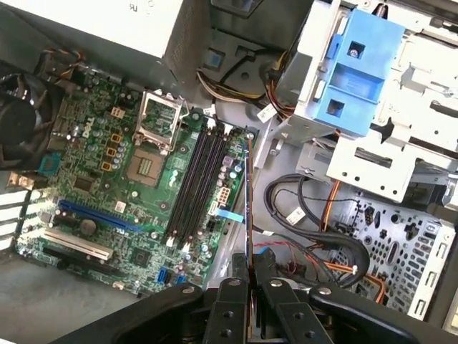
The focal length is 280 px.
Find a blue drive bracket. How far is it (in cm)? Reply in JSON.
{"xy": [361, 54], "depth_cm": 19.9}
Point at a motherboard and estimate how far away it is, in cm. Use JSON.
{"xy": [140, 168], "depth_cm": 35.3}
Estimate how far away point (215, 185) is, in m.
0.353
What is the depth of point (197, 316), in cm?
10.3
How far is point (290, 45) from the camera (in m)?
0.329
